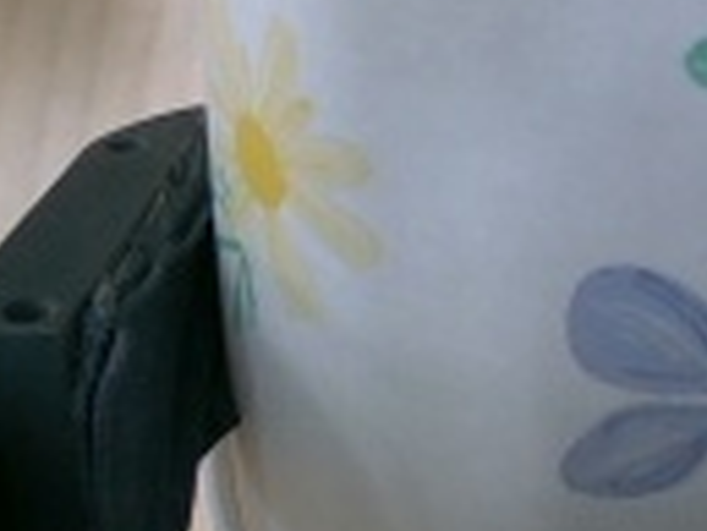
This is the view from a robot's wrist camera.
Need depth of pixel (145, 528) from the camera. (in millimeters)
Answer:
approx. 84mm
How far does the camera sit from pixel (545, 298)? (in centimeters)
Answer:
approx. 6.5cm
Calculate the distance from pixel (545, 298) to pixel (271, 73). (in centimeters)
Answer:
approx. 2.0cm
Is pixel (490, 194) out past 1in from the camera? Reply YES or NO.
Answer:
YES
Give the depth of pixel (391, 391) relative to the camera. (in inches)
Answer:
approx. 2.9in
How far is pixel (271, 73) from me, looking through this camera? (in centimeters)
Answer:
approx. 6.8cm
